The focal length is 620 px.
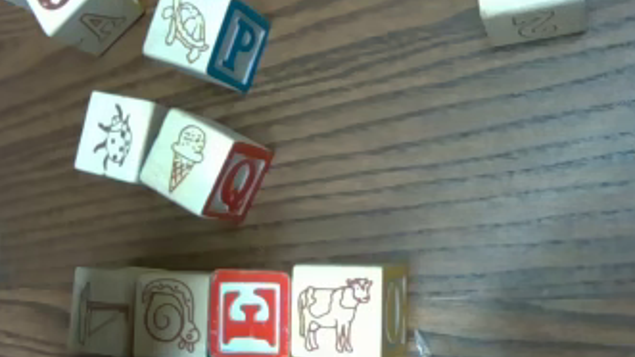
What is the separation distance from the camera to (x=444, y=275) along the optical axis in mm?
209

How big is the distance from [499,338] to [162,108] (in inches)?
5.67

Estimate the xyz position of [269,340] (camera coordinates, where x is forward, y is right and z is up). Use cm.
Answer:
(19.9, -1.5, -5.2)

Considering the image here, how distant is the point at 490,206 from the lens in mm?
206

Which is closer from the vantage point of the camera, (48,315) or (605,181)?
(605,181)

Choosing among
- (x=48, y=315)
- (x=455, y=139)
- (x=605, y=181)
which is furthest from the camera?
(x=48, y=315)

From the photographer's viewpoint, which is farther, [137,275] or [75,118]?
[75,118]

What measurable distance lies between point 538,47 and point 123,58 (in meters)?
0.173

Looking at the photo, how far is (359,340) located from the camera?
18.7cm

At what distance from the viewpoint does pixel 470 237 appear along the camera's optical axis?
207 mm

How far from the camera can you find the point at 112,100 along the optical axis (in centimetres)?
23.6

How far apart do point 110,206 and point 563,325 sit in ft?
0.611

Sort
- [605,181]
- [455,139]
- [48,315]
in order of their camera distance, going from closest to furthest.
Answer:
[605,181]
[455,139]
[48,315]

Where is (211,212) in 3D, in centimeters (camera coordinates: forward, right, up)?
(22.1, -3.7, -1.2)

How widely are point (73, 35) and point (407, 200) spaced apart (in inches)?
6.06

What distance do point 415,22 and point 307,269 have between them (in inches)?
3.84

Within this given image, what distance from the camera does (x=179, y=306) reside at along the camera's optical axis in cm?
21.4

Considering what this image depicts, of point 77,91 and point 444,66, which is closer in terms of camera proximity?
point 444,66

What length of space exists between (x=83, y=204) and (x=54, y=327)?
0.055 metres

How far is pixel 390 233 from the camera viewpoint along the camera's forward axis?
0.717ft

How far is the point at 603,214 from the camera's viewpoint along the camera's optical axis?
191mm

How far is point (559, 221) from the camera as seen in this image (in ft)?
0.644

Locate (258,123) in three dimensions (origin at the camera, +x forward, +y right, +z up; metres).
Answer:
(0.245, -0.023, 0.021)
